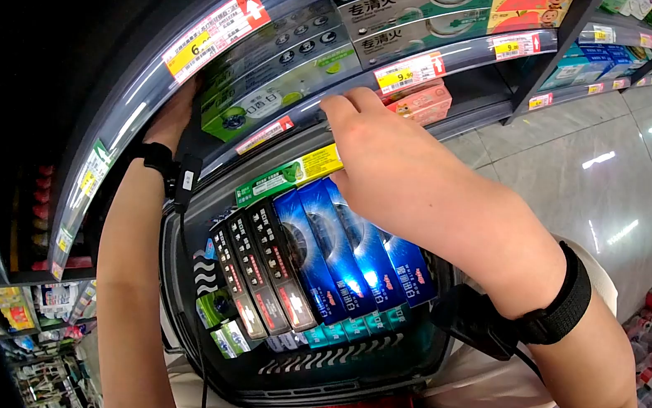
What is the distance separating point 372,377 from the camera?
267 millimetres

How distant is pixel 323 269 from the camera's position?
0.310 m

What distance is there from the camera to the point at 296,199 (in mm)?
332

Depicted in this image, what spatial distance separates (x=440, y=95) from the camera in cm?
45.1

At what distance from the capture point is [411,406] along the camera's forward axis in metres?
0.250

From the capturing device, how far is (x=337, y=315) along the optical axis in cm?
29.9

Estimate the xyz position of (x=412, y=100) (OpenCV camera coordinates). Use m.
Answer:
(0.166, -0.214, 0.468)

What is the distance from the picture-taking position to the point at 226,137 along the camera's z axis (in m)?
0.355

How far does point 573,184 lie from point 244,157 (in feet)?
2.818

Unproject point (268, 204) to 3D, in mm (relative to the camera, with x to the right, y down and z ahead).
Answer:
(-77, -1, 337)

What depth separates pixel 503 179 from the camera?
0.567 metres

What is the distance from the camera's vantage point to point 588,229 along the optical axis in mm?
464

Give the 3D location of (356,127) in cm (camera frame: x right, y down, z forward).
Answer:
(1.7, -4.5, 14.4)
